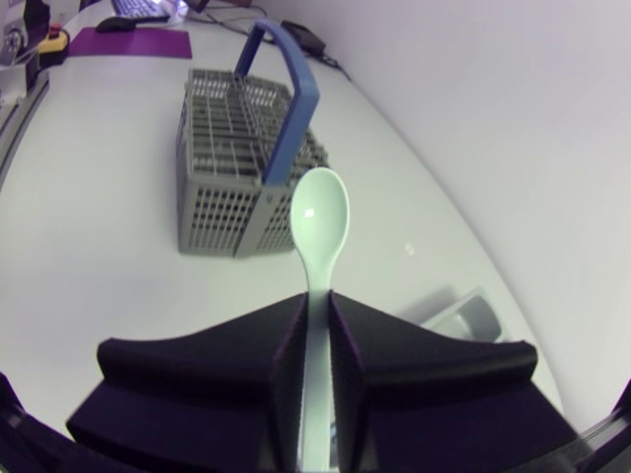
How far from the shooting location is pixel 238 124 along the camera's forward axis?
0.288 metres

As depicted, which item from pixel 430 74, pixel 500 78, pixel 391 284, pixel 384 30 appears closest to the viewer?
pixel 391 284

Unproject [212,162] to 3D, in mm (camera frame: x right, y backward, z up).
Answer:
(-92, -250, 65)

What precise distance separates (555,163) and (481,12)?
42.7 centimetres

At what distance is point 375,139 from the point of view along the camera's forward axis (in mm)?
703

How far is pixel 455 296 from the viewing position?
0.468 meters

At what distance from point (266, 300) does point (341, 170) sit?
1.026 ft

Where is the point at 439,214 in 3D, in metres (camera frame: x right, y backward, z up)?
(0.271, -0.613, 0.045)

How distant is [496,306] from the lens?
50.4 cm

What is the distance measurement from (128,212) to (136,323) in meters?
0.137

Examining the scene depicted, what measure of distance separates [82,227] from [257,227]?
0.675ft

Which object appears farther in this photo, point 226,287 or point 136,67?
point 136,67

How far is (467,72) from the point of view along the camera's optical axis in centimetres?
59.5

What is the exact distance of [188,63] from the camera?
1.870 ft

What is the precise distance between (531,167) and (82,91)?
0.912 meters

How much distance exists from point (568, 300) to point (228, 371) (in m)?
0.697

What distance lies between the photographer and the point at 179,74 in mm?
527

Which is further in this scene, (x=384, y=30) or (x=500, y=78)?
(x=384, y=30)

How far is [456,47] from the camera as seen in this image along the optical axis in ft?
1.971

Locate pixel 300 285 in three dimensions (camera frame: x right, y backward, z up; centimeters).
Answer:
(-1.8, -35.2, -5.9)

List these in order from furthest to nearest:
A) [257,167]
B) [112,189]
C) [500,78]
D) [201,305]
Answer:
[500,78]
[112,189]
[201,305]
[257,167]

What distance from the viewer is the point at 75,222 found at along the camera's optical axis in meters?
0.258
